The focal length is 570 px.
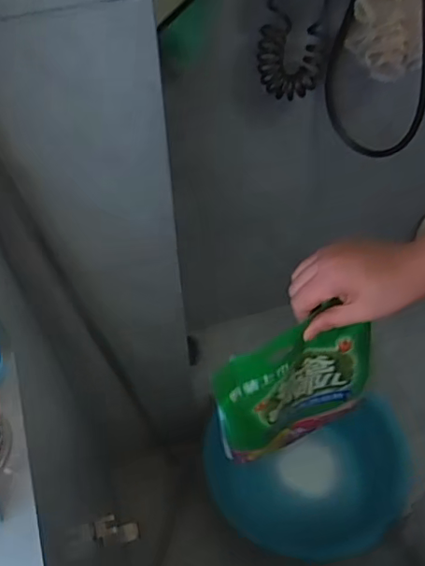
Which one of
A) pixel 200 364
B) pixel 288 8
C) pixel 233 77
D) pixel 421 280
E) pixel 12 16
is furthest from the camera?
pixel 200 364

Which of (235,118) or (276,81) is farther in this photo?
(235,118)

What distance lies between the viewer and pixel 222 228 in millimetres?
1445

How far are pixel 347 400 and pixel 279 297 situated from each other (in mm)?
1022

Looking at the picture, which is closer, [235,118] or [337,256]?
[337,256]

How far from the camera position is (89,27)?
602mm

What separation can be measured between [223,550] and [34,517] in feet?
2.916

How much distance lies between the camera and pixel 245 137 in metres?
1.246

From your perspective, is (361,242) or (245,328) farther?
(245,328)

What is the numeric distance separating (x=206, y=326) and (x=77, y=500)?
1.980 feet

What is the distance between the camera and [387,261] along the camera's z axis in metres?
0.477

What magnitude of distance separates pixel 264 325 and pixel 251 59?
869mm

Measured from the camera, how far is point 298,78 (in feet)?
3.486

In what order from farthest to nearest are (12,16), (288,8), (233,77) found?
1. (233,77)
2. (288,8)
3. (12,16)

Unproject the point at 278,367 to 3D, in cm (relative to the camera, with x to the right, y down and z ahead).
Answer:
(6.3, 8.1, 54.1)

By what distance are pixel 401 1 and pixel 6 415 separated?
906mm

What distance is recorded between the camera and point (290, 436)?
2.362 feet

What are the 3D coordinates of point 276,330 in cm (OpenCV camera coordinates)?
(19.9, 14.6, 174.9)

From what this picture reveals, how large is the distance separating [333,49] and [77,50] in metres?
0.606

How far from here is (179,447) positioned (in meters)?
1.425

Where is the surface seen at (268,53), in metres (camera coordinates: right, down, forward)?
(0.102, -0.418, 1.043)

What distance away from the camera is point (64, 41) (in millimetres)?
607

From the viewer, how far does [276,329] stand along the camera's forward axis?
5.744 ft
